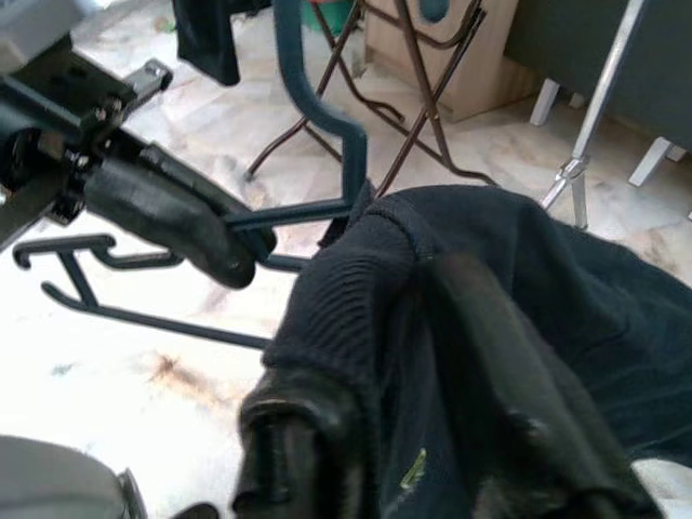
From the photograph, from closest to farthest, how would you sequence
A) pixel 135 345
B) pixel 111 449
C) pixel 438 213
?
pixel 438 213 < pixel 111 449 < pixel 135 345

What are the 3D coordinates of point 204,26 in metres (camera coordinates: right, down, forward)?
(-0.226, -0.362, 0.685)

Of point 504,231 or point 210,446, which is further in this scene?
point 210,446

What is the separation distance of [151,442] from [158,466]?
4.8cm

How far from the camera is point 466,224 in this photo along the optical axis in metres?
0.120

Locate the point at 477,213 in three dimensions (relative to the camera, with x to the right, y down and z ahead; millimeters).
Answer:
(37, -12, 123)

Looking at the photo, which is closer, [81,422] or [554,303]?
[554,303]

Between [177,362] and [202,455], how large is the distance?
20.8cm

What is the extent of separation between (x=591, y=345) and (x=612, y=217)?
53.17 inches

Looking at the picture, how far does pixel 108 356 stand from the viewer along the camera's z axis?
92.9 centimetres

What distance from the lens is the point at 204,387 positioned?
0.896m

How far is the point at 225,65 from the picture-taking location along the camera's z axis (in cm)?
74.2

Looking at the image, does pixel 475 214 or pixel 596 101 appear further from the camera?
pixel 596 101

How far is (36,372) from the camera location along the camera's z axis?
899 mm

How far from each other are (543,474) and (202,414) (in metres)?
0.899

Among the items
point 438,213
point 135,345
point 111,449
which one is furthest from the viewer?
point 135,345

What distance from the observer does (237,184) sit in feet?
4.338

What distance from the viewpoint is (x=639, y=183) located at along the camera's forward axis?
1.352 meters

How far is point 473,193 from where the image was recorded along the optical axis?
12.7 centimetres

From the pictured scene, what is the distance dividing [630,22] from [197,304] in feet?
3.390

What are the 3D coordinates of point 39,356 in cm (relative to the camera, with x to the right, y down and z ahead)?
(-65.8, 21.8, 92.2)

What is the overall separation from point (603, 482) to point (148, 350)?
39.79 inches

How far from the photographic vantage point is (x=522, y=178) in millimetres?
1377
